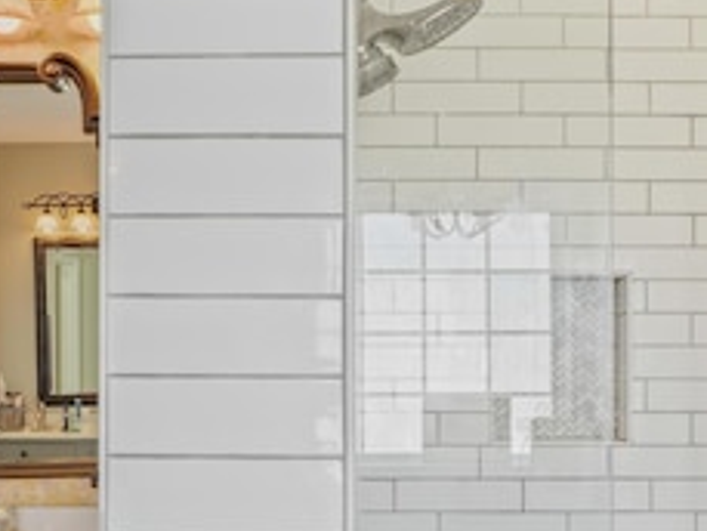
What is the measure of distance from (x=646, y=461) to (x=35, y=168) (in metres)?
1.65

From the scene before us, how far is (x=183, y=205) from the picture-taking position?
112cm

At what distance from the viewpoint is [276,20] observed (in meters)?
1.16

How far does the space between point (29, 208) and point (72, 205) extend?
11 centimetres

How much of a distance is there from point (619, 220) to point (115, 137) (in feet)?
5.26

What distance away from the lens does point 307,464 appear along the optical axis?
1088 millimetres

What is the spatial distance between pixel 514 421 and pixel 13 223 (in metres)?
1.44

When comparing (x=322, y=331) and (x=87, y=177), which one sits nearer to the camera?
(x=322, y=331)

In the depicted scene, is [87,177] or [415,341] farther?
[87,177]

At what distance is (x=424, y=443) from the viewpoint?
1.20 m

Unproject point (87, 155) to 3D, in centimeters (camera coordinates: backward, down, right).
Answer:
(-223, -25, -63)

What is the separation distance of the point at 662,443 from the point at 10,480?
1599mm

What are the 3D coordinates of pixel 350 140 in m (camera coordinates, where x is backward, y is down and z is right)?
(-1.14, -0.14, -0.01)

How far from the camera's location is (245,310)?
3.64ft

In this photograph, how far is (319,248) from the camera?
1122 mm

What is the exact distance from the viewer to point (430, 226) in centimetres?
122

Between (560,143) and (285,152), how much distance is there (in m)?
0.39

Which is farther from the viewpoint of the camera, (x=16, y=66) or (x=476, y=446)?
(x=16, y=66)

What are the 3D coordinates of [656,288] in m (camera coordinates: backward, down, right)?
(-2.42, 0.07, 0.75)

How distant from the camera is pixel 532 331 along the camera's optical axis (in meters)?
1.25

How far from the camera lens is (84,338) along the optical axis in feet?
7.15
